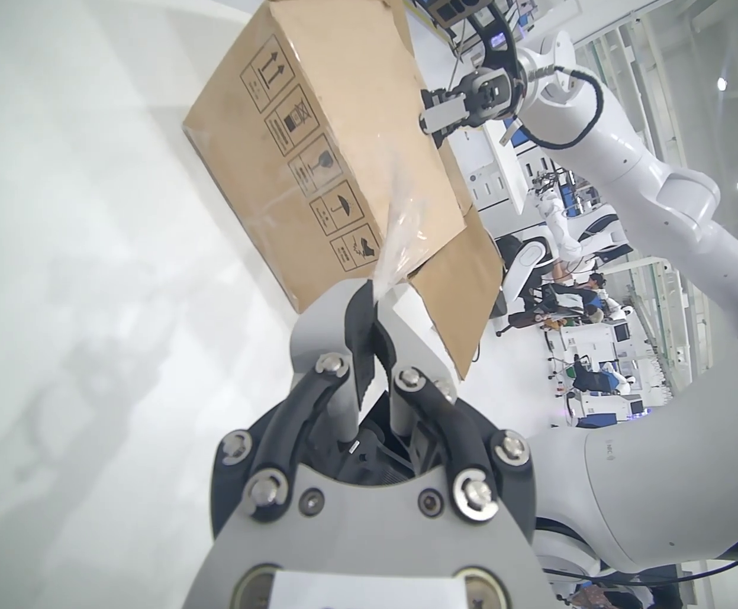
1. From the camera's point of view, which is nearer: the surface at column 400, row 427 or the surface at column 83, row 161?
The surface at column 400, row 427
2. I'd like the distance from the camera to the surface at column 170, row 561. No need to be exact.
192 millimeters
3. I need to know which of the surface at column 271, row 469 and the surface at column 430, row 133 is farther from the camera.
The surface at column 430, row 133
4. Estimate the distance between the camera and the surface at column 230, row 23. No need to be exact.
356 millimeters
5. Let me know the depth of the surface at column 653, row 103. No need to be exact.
4578 millimeters
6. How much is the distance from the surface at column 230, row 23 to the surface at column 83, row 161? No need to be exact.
302 millimeters
